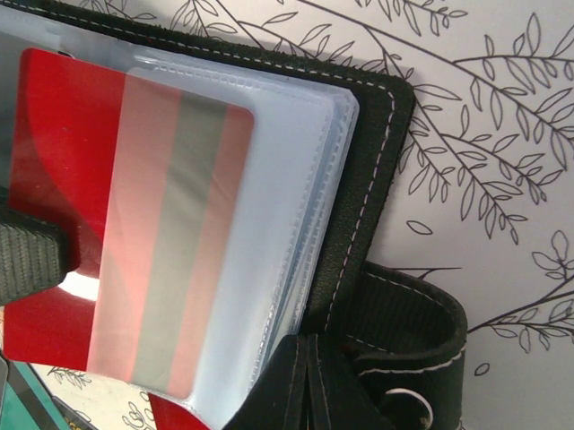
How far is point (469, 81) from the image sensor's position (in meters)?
0.07

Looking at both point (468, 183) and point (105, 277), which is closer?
point (468, 183)

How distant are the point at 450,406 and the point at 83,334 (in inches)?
3.76

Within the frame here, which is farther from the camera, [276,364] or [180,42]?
[180,42]

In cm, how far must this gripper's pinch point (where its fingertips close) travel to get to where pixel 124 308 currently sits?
5.2

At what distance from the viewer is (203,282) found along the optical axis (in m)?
0.10

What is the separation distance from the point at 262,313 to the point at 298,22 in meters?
0.07

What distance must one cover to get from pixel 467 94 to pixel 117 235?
87mm

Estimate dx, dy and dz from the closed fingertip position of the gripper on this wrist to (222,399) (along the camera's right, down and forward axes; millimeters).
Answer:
(-24, 15, 9)

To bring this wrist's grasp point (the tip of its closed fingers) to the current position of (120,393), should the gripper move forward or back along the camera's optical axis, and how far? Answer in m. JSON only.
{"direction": "forward", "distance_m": 0.046}

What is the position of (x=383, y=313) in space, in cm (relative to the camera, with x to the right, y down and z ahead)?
(2.2, 2.2, 8.7)

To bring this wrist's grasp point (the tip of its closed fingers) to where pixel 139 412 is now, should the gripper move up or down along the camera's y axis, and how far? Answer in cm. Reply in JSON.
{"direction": "down", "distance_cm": 3.5}

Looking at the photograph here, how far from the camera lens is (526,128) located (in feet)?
0.23

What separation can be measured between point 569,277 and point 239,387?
8.0cm

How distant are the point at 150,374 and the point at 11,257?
0.152 feet

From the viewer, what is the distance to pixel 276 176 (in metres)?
0.09

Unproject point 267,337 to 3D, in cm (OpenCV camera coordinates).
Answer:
(-0.5, 3.0, 9.5)

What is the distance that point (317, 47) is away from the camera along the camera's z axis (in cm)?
8.8

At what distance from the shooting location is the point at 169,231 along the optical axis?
0.10 metres

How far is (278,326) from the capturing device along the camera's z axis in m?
0.09

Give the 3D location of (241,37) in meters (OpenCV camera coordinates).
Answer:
(-0.011, -0.045, 0.097)

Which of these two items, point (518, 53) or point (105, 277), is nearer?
point (518, 53)

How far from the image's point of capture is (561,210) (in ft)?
0.23

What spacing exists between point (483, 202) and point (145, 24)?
0.322 feet

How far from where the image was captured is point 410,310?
8.4cm
